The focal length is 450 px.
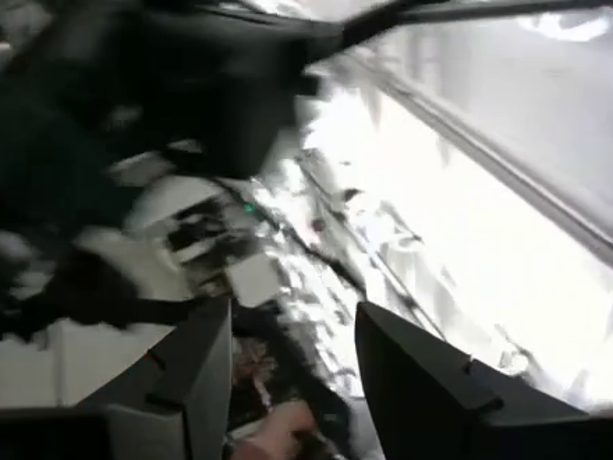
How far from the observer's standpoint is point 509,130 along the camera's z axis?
2.939 metres

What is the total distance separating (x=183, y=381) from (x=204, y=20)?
0.574 ft

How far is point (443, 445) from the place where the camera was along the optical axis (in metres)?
0.069

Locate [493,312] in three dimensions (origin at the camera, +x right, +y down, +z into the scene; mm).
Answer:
(1645, 738, 4159)

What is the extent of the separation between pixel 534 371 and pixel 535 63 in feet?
8.584

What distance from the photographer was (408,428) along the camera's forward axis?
0.259ft

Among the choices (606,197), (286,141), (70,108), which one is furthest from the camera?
(606,197)

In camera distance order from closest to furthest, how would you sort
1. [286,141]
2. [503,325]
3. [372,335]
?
[372,335] < [286,141] < [503,325]

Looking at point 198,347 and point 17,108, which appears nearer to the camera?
point 198,347

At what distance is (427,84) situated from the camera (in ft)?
11.211

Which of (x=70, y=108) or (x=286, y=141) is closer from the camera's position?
(x=70, y=108)

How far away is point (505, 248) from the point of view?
3.609 m

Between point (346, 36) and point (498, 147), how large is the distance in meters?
2.539

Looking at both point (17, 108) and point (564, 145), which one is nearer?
point (17, 108)

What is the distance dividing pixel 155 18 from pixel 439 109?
3313 millimetres

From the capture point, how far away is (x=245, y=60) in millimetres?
179

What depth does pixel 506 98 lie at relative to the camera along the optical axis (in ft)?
9.403

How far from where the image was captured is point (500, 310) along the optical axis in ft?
13.226

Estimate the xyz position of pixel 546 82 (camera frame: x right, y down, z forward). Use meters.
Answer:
(1.280, -0.788, 2.573)

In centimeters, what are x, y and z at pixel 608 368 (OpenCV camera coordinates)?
(204.0, 94.7, 325.1)

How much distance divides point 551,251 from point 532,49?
1.350m

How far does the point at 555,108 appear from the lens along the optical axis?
8.496ft

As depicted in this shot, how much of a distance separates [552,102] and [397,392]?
292.1cm
